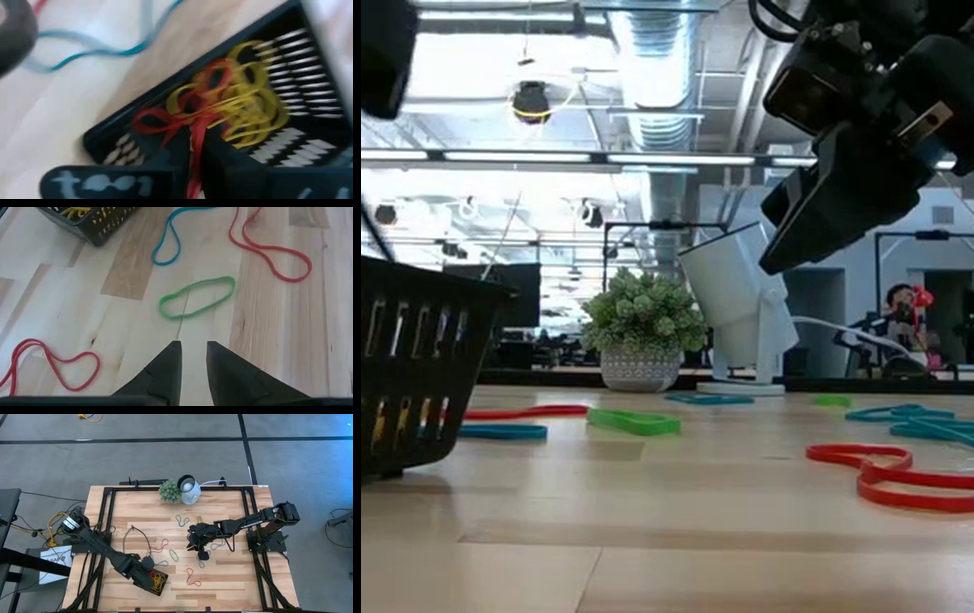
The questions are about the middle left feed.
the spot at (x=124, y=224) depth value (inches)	10.8
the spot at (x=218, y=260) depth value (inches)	9.3
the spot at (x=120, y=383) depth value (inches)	7.6
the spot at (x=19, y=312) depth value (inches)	9.3
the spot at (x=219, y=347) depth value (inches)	3.8
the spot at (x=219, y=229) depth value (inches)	10.1
